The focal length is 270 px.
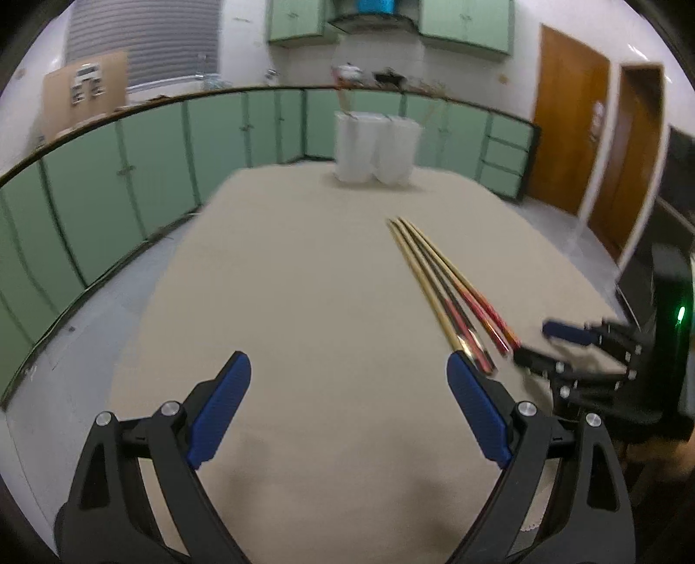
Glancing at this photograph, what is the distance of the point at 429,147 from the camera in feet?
6.564

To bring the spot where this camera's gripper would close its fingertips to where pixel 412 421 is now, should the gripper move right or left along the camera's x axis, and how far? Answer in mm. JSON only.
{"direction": "right", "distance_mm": 40}

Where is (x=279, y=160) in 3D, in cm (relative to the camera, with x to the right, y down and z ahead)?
(-60.9, -107.3, 208.0)

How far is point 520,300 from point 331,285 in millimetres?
199

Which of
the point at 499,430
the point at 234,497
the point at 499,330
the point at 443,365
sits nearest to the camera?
the point at 499,430

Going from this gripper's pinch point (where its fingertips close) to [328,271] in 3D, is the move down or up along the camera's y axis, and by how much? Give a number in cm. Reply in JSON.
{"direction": "up", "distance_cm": 4.8}

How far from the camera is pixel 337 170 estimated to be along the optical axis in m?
0.454

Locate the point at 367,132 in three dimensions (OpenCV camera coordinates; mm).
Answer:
(30, -256, 395)

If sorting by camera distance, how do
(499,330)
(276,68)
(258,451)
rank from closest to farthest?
1. (258,451)
2. (499,330)
3. (276,68)

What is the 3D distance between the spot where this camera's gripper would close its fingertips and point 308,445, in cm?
6.5

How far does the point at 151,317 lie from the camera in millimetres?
197

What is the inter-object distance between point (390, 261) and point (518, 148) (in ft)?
7.400

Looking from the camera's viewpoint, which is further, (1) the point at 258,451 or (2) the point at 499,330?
(2) the point at 499,330

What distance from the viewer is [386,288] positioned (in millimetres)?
247

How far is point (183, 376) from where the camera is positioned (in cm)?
16.0

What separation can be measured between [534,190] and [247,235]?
3.035 m

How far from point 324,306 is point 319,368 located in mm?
61

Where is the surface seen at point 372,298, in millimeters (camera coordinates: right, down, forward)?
(21, 12, 236)

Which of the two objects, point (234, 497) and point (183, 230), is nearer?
point (234, 497)

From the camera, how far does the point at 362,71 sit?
213.3 centimetres

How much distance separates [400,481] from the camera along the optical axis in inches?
4.74

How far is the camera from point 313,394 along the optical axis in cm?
16.3

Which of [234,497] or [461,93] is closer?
[234,497]

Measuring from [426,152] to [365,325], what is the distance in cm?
226.9

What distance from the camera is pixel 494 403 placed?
73 millimetres

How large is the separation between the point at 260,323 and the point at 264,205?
23.3 centimetres

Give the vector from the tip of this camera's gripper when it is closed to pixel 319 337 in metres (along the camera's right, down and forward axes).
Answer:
(-0.022, 0.005, 0.070)
